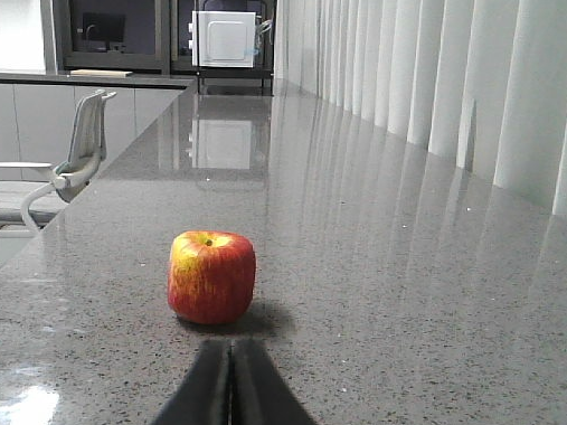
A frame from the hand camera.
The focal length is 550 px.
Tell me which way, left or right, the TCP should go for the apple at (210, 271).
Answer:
Left.
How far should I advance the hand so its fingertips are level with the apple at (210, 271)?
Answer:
Roughly 10.2 in.
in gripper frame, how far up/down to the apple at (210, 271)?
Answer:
Down by 3.6 in.
